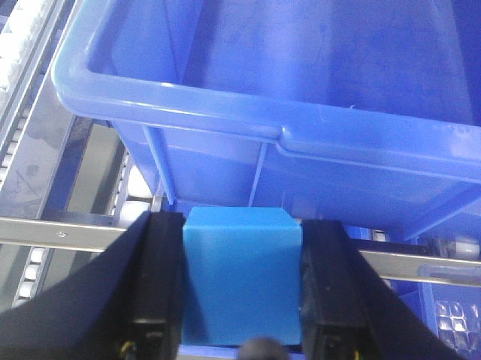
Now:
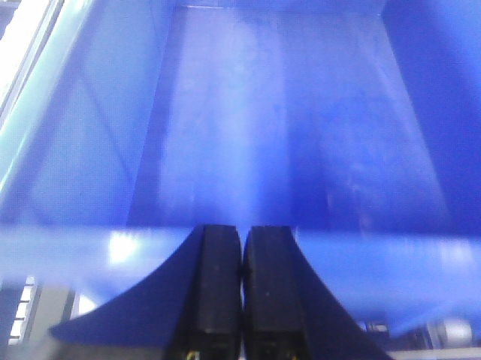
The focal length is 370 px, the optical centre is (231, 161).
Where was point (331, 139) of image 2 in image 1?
[373, 64]
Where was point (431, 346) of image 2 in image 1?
[439, 257]
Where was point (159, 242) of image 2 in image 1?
[230, 94]
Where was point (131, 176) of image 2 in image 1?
[178, 75]
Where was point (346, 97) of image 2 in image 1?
[393, 25]
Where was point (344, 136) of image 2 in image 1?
[386, 62]
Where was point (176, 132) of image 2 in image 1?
[222, 41]
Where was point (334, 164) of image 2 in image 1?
[372, 87]
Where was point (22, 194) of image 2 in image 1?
[107, 47]
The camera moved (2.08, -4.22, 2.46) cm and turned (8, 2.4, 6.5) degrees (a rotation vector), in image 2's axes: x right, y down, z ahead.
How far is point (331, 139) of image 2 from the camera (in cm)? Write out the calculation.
Same point in image 1: (373, 64)
Lens distortion: small
Without the rotation = (373, 64) rotated by (-8, -2.4, -6.5) degrees = (343, 105)
Disparity in y = 105 - 139 = -34 px
Pixels from centre = 105 - 161 = -56 px
Depth = (focal length * move down - pixels from centre * move ahead) / disparity = (370 * (-4.22) - (-56) * 2.46) / (-34) = (-1561.4 - (-137.76)) / (-34) = -1423.64 / (-34) = 41.9 cm
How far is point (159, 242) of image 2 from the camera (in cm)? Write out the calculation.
Same point in image 1: (230, 94)
Lens distortion: small
Without the rotation = (230, 94) rotated by (-8, -2.4, -6.5) degrees = (210, 148)
Disparity in y = 148 - 242 = -94 px
Pixels from centre = 148 - 161 = -13 px
Depth = (focal length * move down - pixels from centre * move ahead) / disparity = (370 * (-4.22) - (-13) * 2.46) / (-94) = (-1561.4 - (-31.98)) / (-94) = -1529.42 / (-94) = 16.3 cm
